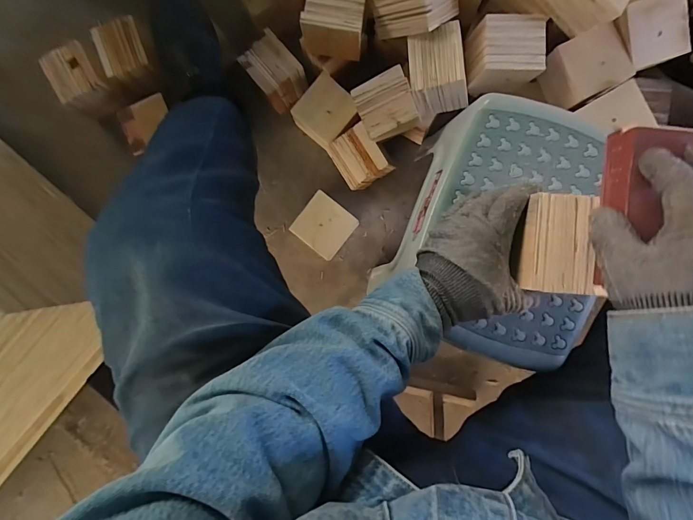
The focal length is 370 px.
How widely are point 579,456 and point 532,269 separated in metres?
0.200

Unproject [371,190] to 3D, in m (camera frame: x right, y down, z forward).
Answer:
(0.052, -0.142, 0.751)

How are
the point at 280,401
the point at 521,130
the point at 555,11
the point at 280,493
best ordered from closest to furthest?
the point at 280,493
the point at 280,401
the point at 521,130
the point at 555,11

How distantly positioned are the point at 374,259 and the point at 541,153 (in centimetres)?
38.7

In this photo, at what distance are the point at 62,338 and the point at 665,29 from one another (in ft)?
3.327

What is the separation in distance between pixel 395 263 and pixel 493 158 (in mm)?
187

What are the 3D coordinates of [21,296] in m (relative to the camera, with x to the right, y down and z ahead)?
(-0.387, 0.044, 0.436)

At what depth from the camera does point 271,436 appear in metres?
0.246

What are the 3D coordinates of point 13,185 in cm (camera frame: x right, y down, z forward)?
(-56.3, -12.5, 61.8)

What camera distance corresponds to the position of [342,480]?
28.6cm

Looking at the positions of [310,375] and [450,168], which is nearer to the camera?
[310,375]

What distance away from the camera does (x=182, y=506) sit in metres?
0.201

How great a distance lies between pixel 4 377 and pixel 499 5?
894mm

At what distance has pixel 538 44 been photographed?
558 millimetres

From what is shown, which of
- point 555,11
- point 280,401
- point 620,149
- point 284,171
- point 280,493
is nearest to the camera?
point 280,493

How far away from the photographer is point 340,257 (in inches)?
29.99

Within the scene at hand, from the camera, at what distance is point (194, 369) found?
0.301 meters

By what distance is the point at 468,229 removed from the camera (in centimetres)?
36.6

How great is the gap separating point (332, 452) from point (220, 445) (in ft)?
0.260

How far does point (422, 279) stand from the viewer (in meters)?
0.355

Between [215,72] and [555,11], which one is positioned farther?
[215,72]

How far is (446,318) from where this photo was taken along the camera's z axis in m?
0.345

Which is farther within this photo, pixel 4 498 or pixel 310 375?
pixel 4 498
